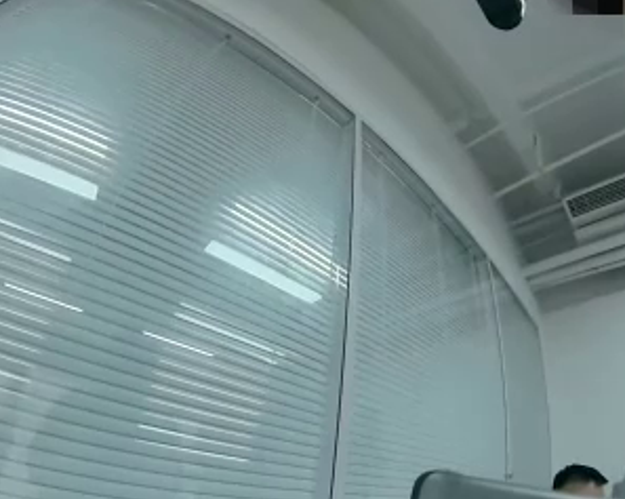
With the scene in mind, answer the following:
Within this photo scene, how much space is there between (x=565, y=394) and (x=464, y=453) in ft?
5.49

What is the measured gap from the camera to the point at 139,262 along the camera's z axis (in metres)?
0.48

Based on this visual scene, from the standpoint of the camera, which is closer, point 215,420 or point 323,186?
point 215,420

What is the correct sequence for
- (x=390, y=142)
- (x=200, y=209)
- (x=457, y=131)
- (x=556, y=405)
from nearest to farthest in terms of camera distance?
(x=200, y=209) < (x=390, y=142) < (x=556, y=405) < (x=457, y=131)

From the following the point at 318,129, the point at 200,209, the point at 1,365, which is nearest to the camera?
the point at 1,365

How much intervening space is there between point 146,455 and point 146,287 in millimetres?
261

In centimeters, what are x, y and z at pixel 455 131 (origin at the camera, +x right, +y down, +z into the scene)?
(105.1, -92.3, 241.2)

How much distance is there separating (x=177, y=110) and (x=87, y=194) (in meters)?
0.32

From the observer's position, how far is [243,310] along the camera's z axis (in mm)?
573

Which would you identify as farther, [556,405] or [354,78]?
[556,405]

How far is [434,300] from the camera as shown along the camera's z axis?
3.589 ft

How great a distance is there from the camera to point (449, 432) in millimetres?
830

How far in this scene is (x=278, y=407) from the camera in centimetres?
52.5

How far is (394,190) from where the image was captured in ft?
4.13

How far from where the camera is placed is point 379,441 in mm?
625

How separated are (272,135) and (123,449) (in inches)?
32.20

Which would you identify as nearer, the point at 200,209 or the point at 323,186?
the point at 200,209

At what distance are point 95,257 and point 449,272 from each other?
1.24 m

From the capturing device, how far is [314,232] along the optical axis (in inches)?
31.91

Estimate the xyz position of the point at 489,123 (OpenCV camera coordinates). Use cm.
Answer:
(125.3, -97.5, 227.5)

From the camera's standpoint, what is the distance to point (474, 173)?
7.751ft

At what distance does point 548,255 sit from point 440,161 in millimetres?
1531

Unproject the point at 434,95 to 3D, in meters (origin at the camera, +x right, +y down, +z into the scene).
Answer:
(0.839, -1.112, 2.264)
